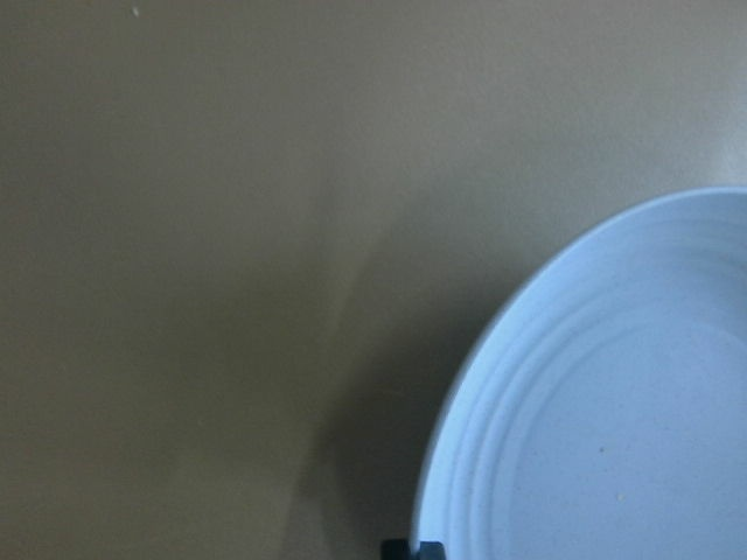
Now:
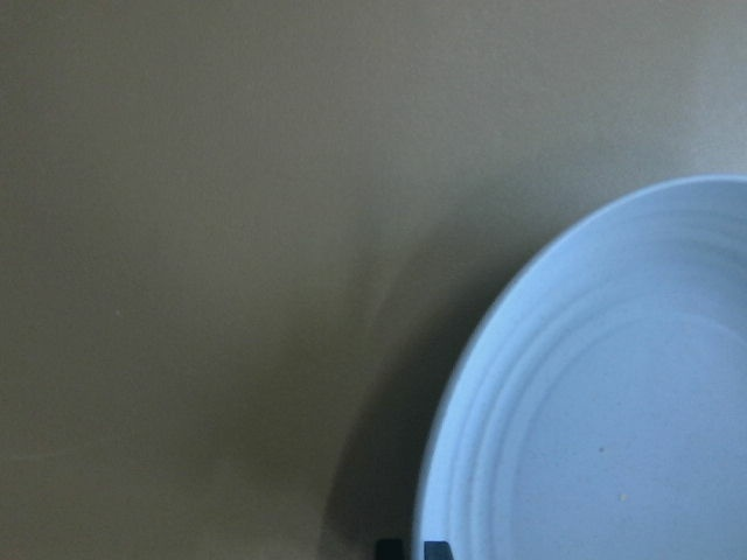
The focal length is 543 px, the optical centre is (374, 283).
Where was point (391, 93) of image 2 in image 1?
[438, 221]
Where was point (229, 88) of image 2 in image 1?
[300, 224]
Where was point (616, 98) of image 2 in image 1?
hidden
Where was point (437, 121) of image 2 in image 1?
[477, 244]
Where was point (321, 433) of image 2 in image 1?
[370, 524]
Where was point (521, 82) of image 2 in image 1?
[552, 204]
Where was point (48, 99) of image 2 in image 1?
[148, 242]
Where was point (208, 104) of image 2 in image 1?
[282, 239]
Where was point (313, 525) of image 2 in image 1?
out of view
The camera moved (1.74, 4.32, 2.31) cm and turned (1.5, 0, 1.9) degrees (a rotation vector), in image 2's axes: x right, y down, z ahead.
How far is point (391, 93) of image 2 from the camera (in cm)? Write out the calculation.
Match in image 1: (438, 221)
Lens distortion: small
With the camera's turn undone = (438, 221) rotated by (-1.5, 0, -1.9) degrees = (436, 233)
Parallax in y = 233 - 93 = 140 px
Pixels from centre = 233 - 283 = -50 px
Depth = (focal length * move down - pixels from centre * move ahead) / parallax = (543 * 4.32 - (-50) * 2.31) / 140 = (2345.76 - (-115.5)) / 140 = 2461.26 / 140 = 17.6 cm
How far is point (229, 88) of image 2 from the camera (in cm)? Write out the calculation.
Match in image 1: (300, 224)
Lens distortion: small
With the camera's turn undone = (300, 224) rotated by (-1.5, 0, -1.9) degrees = (299, 241)
Parallax in y = 241 - 88 = 153 px
Pixels from centre = 241 - 283 = -42 px
Depth = (focal length * move down - pixels from centre * move ahead) / parallax = (543 * 4.32 - (-42) * 2.31) / 153 = (2345.76 - (-97.02)) / 153 = 2442.78 / 153 = 16.0 cm
